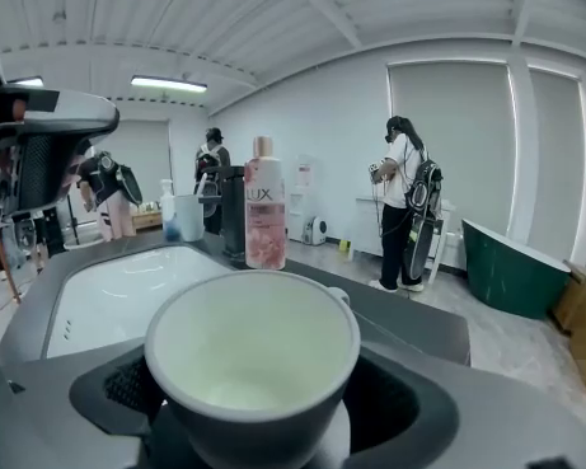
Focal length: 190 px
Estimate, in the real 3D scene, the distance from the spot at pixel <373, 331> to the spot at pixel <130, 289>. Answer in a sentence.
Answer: The Euclidean distance from the spot at pixel <373, 331> to the spot at pixel <130, 289> measures 38.5 cm.
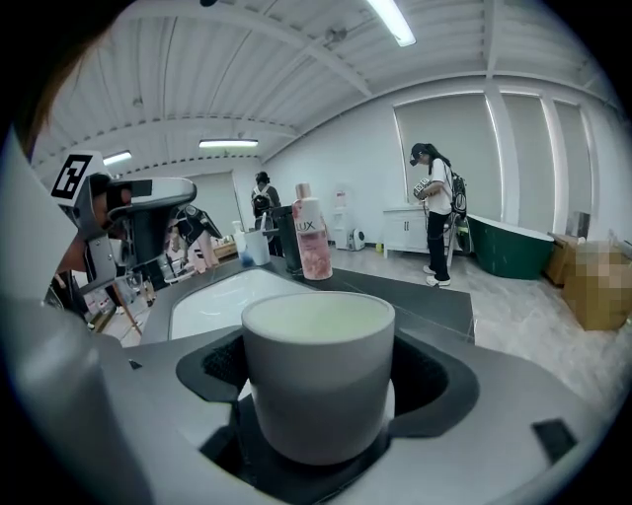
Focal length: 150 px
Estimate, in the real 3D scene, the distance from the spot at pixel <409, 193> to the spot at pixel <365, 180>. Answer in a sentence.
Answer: The Euclidean distance from the spot at pixel <409, 193> to the spot at pixel <365, 180> measures 89.5 cm.
